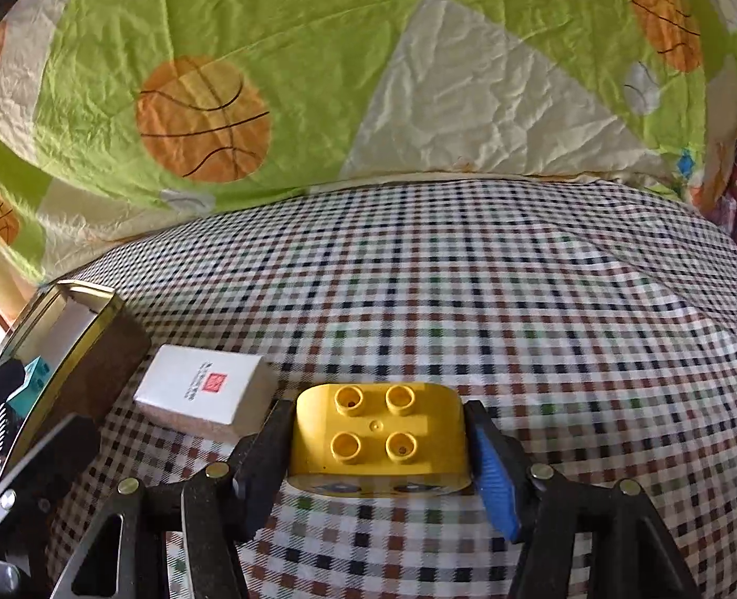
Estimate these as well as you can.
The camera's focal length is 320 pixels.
deeper object, the yellow studded toy brick near column 376, row 436 vs point column 356, row 196: point column 356, row 196
the checked cloth near column 531, row 302 z distance from camera: 18.1 cm
point column 626, row 270 z-depth: 18.3 cm
distance between point column 283, row 246 and point column 228, row 366: 15.1 cm
camera range to point column 253, row 576: 8.9 cm
point column 228, row 366 z distance from camera: 14.6 cm
point column 378, row 361 distance from viewpoint: 16.7 cm
